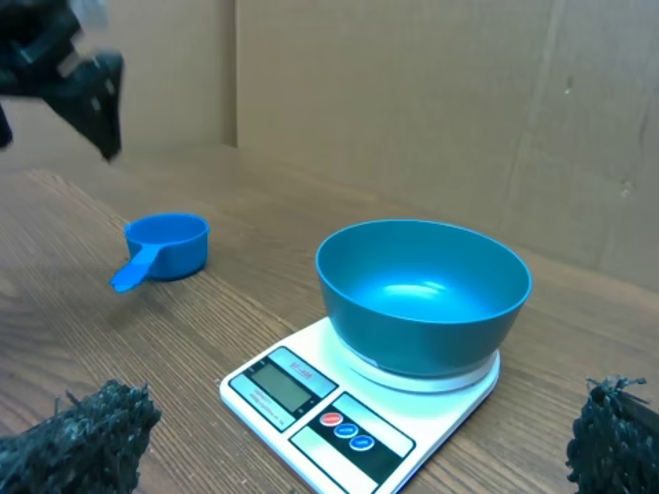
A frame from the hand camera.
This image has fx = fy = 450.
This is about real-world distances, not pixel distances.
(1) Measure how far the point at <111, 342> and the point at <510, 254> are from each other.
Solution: About 13.9 inches
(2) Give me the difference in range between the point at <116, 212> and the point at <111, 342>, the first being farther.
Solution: About 10.8 inches
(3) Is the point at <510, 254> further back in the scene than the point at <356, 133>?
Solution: No
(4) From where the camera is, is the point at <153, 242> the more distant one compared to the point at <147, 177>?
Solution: No
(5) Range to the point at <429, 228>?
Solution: About 16.3 inches
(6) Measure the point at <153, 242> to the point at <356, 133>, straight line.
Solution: About 16.5 inches
